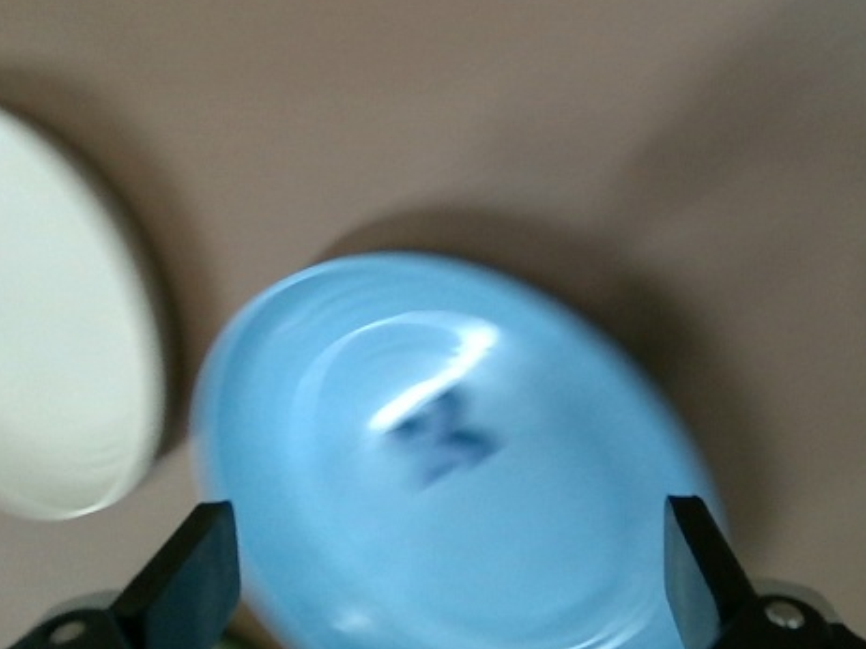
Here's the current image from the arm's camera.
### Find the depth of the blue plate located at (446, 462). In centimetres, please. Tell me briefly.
Estimated at 26.7 centimeters.

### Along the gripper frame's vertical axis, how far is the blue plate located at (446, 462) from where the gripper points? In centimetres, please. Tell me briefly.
Move 3.2 centimeters down.

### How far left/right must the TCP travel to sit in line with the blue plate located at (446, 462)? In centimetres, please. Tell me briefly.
0.9 centimeters left.

